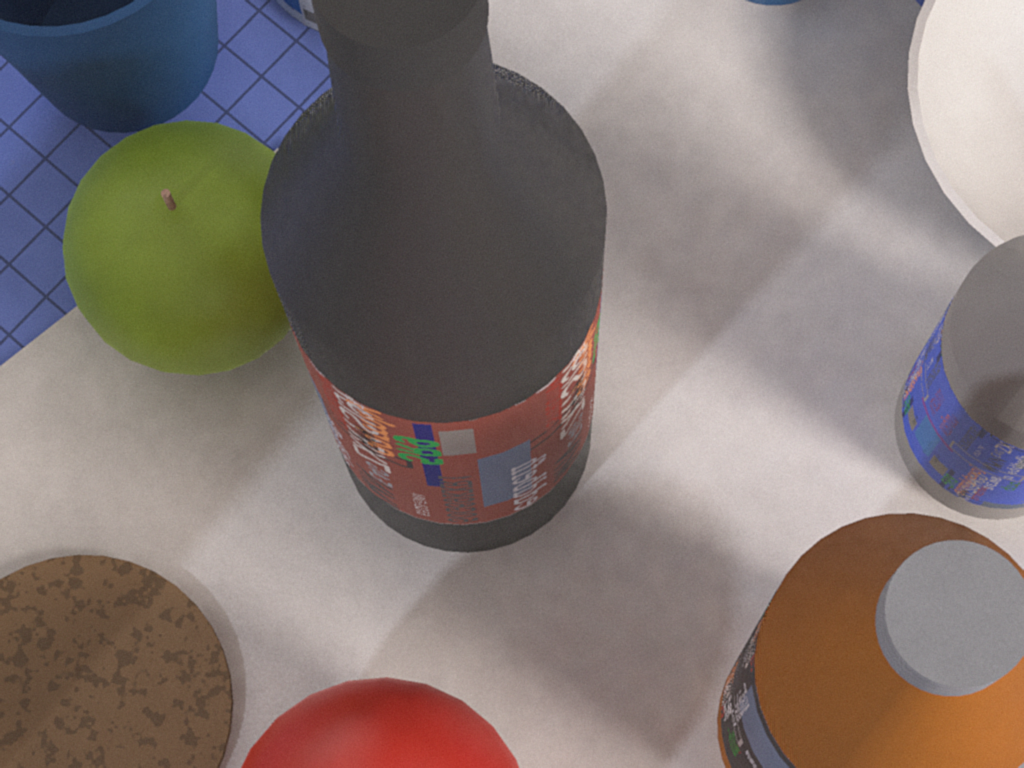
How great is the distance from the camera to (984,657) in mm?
417

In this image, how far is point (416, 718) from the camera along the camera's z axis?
21.41 inches

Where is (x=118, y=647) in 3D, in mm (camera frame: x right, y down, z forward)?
(-116, 78, 613)

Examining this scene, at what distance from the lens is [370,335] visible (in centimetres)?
43.7

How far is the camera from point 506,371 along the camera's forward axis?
45.2cm

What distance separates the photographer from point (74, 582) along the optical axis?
619 mm

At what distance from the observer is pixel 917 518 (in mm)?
481

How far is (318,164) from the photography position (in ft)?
1.370

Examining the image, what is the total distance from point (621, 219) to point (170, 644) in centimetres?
19.0

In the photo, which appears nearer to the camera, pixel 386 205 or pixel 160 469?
pixel 386 205

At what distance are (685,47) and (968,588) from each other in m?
0.291

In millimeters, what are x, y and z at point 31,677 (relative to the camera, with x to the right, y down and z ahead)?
(-141, 86, 611)

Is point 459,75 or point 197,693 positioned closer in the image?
point 459,75

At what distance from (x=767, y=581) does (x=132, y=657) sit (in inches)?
7.45

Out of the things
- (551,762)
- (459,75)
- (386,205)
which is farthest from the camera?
(551,762)

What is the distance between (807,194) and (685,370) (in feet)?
0.229

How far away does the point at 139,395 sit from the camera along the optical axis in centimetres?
63.9

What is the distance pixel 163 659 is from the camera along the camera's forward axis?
61.2 cm

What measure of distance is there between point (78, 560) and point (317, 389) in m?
0.140

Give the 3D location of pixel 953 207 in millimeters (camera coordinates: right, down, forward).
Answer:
(138, -55, 651)

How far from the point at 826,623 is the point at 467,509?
138 millimetres

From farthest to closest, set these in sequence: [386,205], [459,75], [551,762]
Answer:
[551,762] → [386,205] → [459,75]

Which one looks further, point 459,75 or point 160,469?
point 160,469
